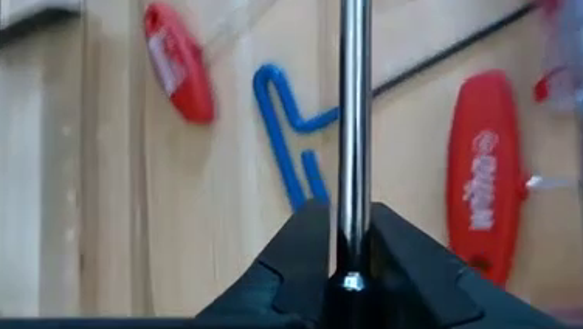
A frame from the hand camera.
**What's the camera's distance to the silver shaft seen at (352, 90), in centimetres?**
9.7cm

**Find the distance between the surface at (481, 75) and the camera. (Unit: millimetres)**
178mm

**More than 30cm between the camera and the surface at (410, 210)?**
no

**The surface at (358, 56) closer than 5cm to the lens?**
no

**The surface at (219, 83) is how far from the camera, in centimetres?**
25.3cm

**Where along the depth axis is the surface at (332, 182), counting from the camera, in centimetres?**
21.5cm

